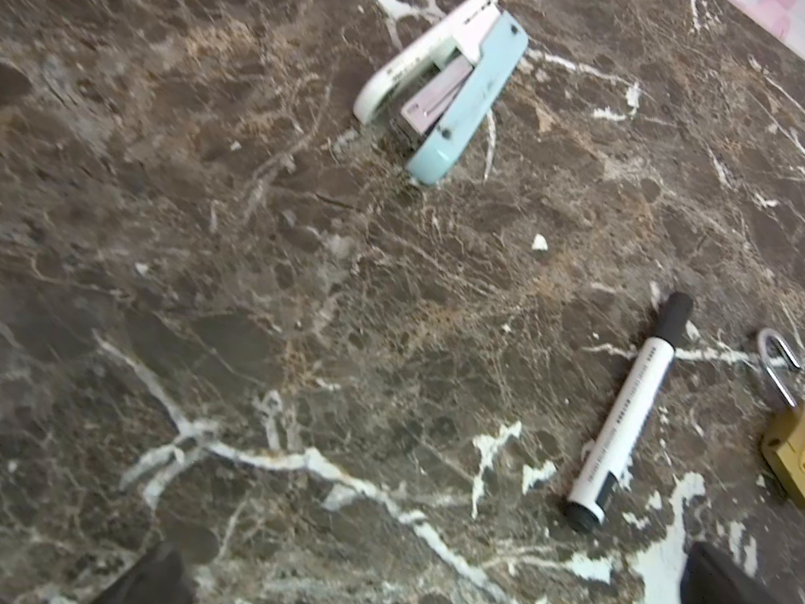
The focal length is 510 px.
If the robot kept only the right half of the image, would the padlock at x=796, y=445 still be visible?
yes
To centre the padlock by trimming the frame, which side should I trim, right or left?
left
